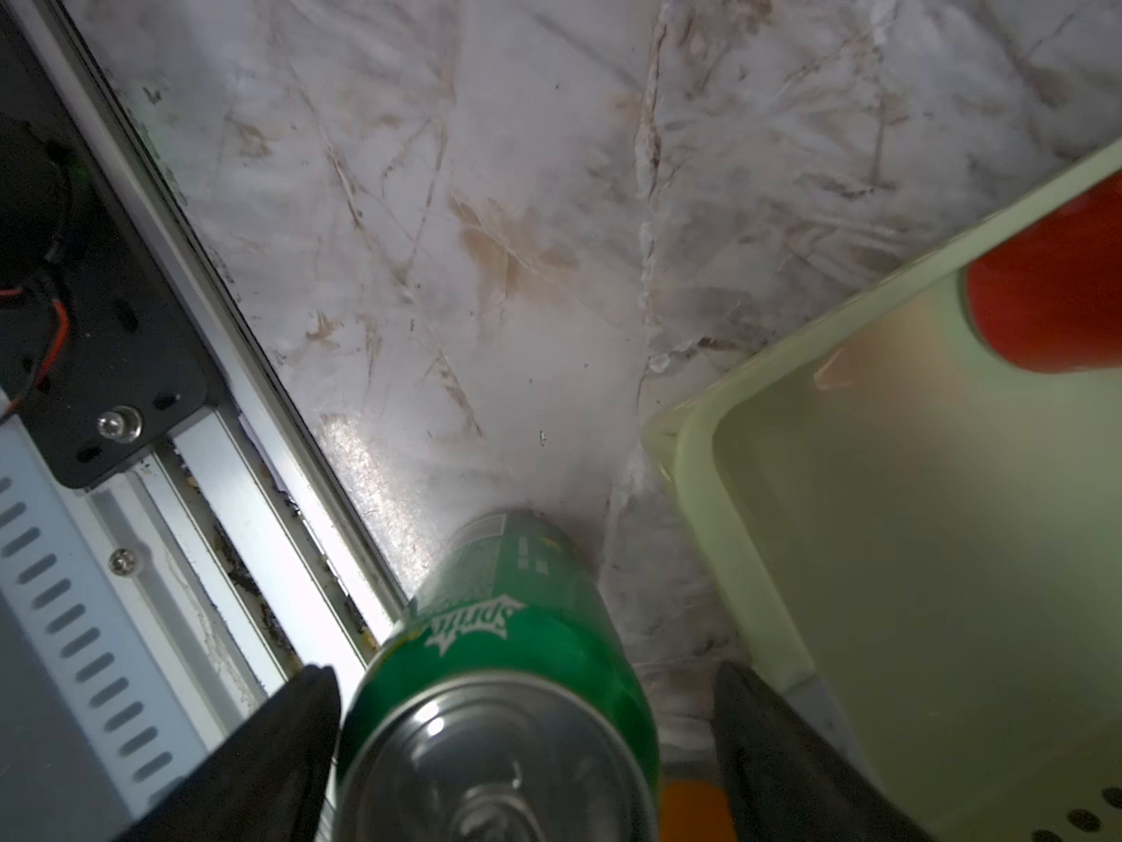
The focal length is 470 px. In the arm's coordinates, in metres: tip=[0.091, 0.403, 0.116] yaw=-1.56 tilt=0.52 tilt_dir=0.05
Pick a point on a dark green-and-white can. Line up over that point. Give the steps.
Dark green-and-white can: at (496, 738)
Going straight down, the gripper lands at: (530, 688)
Error right in the image ≈ -0.005 m
Error up in the image ≈ -0.001 m
Image right, in the arm's axes = (cos(yaw), sin(yaw)) = (cos(-1.56), sin(-1.56)) = (0.011, -1.000)
Image up, in the arm's axes = (-sin(yaw), cos(yaw)) = (1.000, 0.011)
Move = error right × image right + error up × image up = -0.005 × (0.011, -1.000) + (-0.001) × (1.000, 0.011) = (-0.001, 0.005) m
Goal = tip + move = (0.091, 0.403) + (-0.001, 0.005) = (0.090, 0.408) m
Length of the move = √((-0.001)² + 0.005²) = 0.005 m
Lined up before moving (within 0.02 m)? 0.005 < 0.02, so yes
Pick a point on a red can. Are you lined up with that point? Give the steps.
Red can: at (1043, 317)
Going straight down, the gripper lands at: (530, 688)
Error right in the image ≈ 0.177 m
Error up in the image ≈ 0.089 m
Image right, in the arm's axes = (cos(yaw), sin(yaw)) = (cos(-1.56), sin(-1.56)) = (0.011, -1.000)
Image up, in the arm's axes = (-sin(yaw), cos(yaw)) = (1.000, 0.011)
Move = error right × image right + error up × image up = 0.177 × (0.011, -1.000) + 0.089 × (1.000, 0.011) = (0.091, -0.176) m
Goal = tip + move = (0.091, 0.403) + (0.091, -0.176) = (0.182, 0.227) m
Length of the move = √(0.091² + (-0.176)²) = 0.198 m
Lined up (within 0.02 m)? 0.198 ≥ 0.02, so no
